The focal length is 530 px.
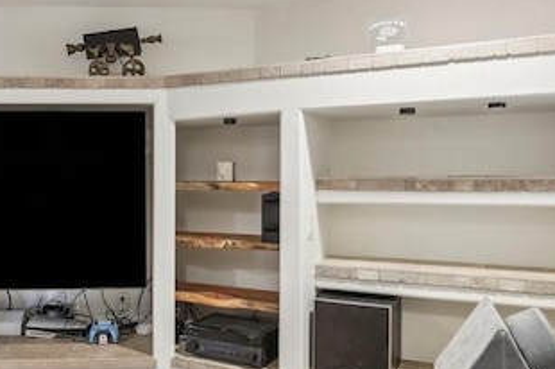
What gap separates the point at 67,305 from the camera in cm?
322

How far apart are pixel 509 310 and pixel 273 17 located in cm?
207

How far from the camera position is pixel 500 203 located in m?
2.48

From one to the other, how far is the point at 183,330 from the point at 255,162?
1083 millimetres

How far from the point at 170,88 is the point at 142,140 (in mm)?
335

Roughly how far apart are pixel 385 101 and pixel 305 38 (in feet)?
2.93

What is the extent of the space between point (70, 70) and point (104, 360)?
1.78 meters

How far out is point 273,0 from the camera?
3220mm

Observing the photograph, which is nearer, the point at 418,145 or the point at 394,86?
the point at 394,86

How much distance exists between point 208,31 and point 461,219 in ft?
5.94

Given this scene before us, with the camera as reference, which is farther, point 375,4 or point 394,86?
point 375,4

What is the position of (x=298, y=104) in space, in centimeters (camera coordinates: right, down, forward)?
(8, -40, 268)

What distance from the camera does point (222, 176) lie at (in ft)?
9.77

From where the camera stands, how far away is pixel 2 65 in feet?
10.1

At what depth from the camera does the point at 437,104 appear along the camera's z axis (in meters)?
2.62

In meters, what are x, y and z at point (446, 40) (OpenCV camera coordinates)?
(0.86, -0.76, 3.03)

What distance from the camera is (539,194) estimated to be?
2.45 meters

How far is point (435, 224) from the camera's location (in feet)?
9.82

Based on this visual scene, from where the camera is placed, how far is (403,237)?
3.04 m

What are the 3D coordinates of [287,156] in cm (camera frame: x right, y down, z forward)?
(3, -14, 271)

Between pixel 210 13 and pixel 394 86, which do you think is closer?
pixel 394 86
